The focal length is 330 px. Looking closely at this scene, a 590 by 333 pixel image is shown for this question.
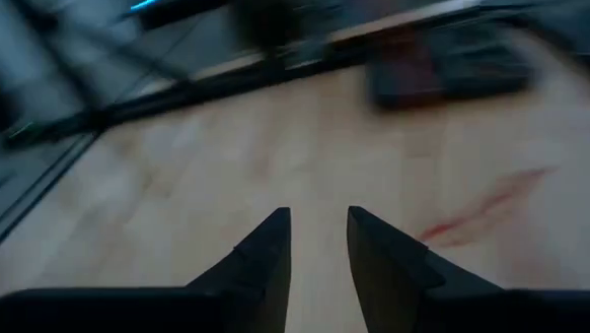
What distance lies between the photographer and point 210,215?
0.344 metres

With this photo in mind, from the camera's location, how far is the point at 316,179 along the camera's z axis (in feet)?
1.117

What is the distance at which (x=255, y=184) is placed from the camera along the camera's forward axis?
36.3 cm

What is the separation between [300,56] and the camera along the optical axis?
550 mm

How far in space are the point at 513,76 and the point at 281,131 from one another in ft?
0.878

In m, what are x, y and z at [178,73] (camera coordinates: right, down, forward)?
(-0.205, -0.163, 0.572)

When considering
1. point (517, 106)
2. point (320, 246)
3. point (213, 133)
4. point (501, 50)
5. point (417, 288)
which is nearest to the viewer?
point (417, 288)

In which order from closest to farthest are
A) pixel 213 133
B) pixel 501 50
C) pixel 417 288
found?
pixel 417 288
pixel 501 50
pixel 213 133

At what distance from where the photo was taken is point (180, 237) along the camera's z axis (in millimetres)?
332

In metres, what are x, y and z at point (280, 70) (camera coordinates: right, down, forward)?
(-0.025, -0.159, 0.545)

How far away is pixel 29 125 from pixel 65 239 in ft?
1.531

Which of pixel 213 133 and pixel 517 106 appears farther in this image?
pixel 213 133

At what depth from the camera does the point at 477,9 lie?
0.505m

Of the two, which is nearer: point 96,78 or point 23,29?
point 23,29

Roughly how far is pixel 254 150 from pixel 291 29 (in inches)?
8.88

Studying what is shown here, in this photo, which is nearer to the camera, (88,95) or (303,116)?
(303,116)

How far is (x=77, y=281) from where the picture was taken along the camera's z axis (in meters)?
0.325

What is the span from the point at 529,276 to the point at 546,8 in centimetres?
41.4

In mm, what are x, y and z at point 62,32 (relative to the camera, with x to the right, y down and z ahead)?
(-390, -223, 534)

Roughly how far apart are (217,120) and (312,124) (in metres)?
0.173

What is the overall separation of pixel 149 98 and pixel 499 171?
59.3 centimetres

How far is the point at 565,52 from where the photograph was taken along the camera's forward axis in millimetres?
383

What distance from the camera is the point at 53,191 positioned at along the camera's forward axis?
1.617 ft
